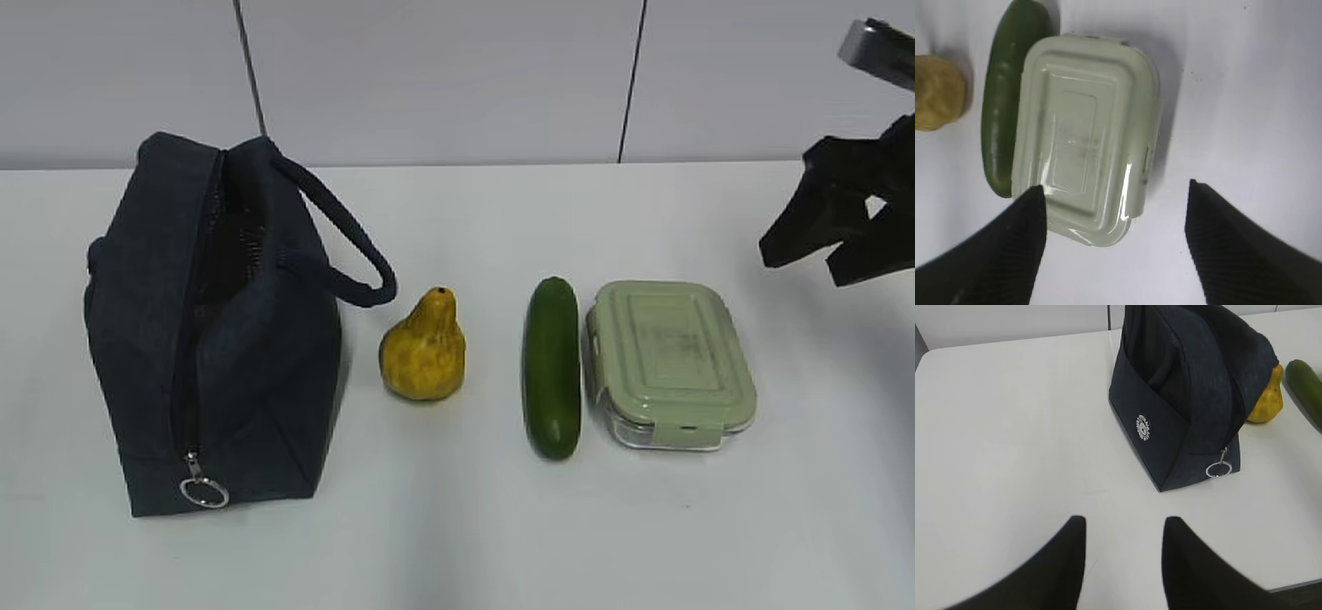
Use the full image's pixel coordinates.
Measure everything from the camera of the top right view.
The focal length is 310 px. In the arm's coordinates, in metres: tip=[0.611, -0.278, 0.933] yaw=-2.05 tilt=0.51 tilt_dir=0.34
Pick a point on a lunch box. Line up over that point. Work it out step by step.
Lunch box: at (1084, 137)
Going straight down, the gripper lands at: (1179, 158)
Error right in the image ≈ -0.055 m
Error up in the image ≈ 0.020 m
Image right, in the arm's axes = (cos(yaw), sin(yaw)) = (cos(-2.05), sin(-2.05)) = (-0.461, -0.887)
Image up, in the arm's axes = (-sin(yaw), cos(yaw)) = (0.887, -0.461)
Move = error right × image right + error up × image up = -0.055 × (-0.461, -0.887) + 0.020 × (0.887, -0.461) = (0.043, 0.040) m
Goal = tip + move = (0.611, -0.278) + (0.043, 0.040) = (0.654, -0.238) m
Distance to move = √(0.043² + 0.040²) = 0.059 m
Lined up before moving (within 0.02 m)? 0.059 ≥ 0.02, so no
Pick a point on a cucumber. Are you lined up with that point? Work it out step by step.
Cucumber: at (1006, 95)
Going straight down, the gripper lands at: (1179, 158)
Error right in the image ≈ -0.136 m
Error up in the image ≈ 0.051 m
Image right, in the arm's axes = (cos(yaw), sin(yaw)) = (cos(-2.05), sin(-2.05)) = (-0.461, -0.887)
Image up, in the arm's axes = (-sin(yaw), cos(yaw)) = (0.887, -0.461)
Move = error right × image right + error up × image up = -0.136 × (-0.461, -0.887) + 0.051 × (0.887, -0.461) = (0.108, 0.097) m
Goal = tip + move = (0.611, -0.278) + (0.108, 0.097) = (0.719, -0.181) m
Distance to move = √(0.108² + 0.097²) = 0.145 m
Lined up (within 0.02 m)? 0.145 ≥ 0.02, so no
